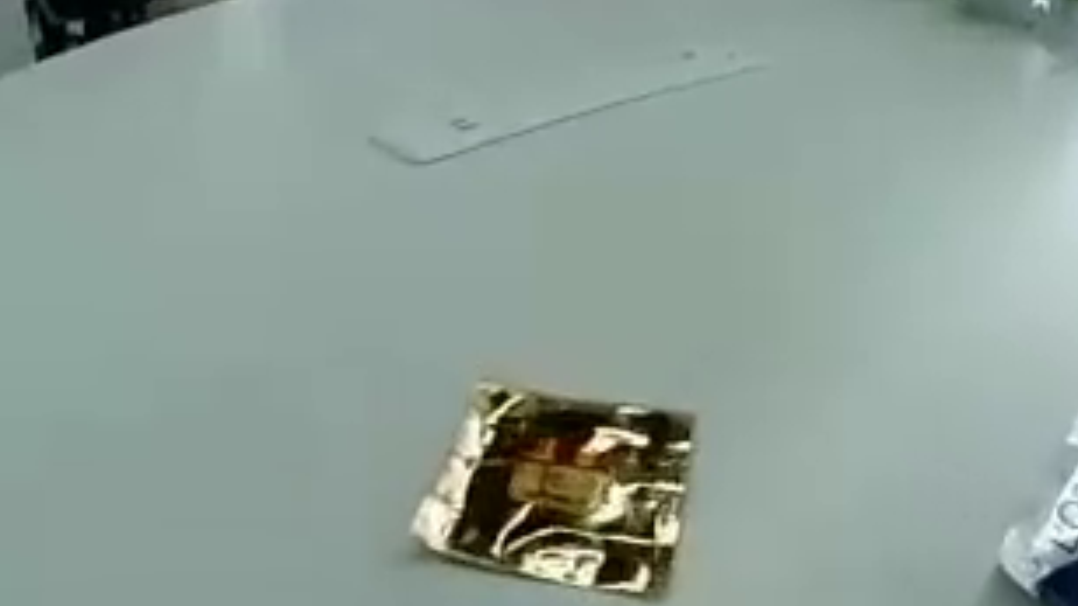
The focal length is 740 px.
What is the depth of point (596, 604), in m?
0.164
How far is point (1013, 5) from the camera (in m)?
0.738
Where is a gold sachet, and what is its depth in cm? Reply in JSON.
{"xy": [561, 492], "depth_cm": 18.8}
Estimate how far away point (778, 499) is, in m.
0.187
